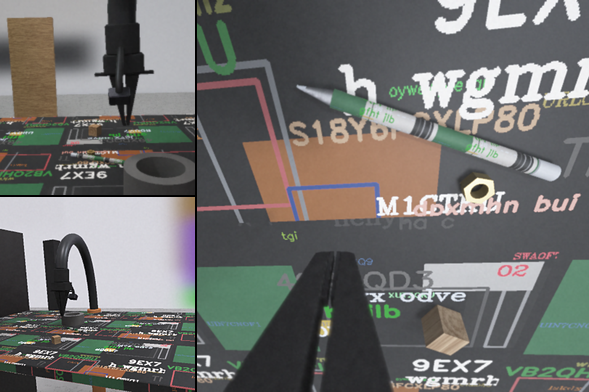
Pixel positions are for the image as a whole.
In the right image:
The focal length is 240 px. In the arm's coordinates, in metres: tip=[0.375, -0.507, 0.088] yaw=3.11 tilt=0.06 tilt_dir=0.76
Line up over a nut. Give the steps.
Nut: pixel (480, 193)
Spot straight below the gripper: (351, 173)
Offset right in the picture ≈ 0.080 m
Offset up in the picture ≈ -0.009 m
Picture right, in the arm's axes = (cos(yaw), sin(yaw)) = (cos(3.11), sin(3.11)) = (-1.000, 0.032)
Picture up, in the arm's axes = (-sin(yaw), cos(yaw)) = (-0.032, -1.000)
Move = offset right × picture right + offset up × picture up = 0.080 × (-1.000, 0.032) + (-0.009) × (-0.032, -1.000) = (-0.080, 0.012) m
Target = tip + move = (0.375, -0.507) + (-0.080, 0.012) = (0.295, -0.495) m
Length of the move = √((-0.080)² + 0.012²) = 0.081 m
Already lined up (within 0.02 m)? 0.081 ≥ 0.02, so no
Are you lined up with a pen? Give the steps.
Pen: pixel (433, 132)
Spot straight below the gripper: (351, 173)
Offset right in the picture ≈ 0.044 m
Offset up in the picture ≈ 0.029 m
Picture right, in the arm's axes = (cos(yaw), sin(yaw)) = (cos(3.11), sin(3.11)) = (-1.000, 0.032)
Picture up, in the arm's axes = (-sin(yaw), cos(yaw)) = (-0.032, -1.000)
Move = offset right × picture right + offset up × picture up = 0.044 × (-1.000, 0.032) + 0.029 × (-0.032, -1.000) = (-0.045, -0.028) m
Target = tip + move = (0.375, -0.507) + (-0.045, -0.028) = (0.330, -0.535) m
Length of the move = √((-0.045)² + (-0.028)²) = 0.053 m
Lined up (within 0.02 m)? 0.053 ≥ 0.02, so no
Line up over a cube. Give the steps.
Cube: pixel (444, 330)
Spot straight below the gripper: (351, 173)
Offset right in the picture ≈ 0.075 m
Offset up in the picture ≈ -0.128 m
Picture right, in the arm's axes = (cos(yaw), sin(yaw)) = (cos(3.11), sin(3.11)) = (-1.000, 0.032)
Picture up, in the arm's axes = (-sin(yaw), cos(yaw)) = (-0.032, -1.000)
Move = offset right × picture right + offset up × picture up = 0.075 × (-1.000, 0.032) + (-0.128) × (-0.032, -1.000) = (-0.071, 0.130) m
Target = tip + move = (0.375, -0.507) + (-0.071, 0.130) = (0.304, -0.377) m
Length of the move = √((-0.071)² + 0.130²) = 0.148 m
Already lined up (within 0.02 m)? 0.148 ≥ 0.02, so no
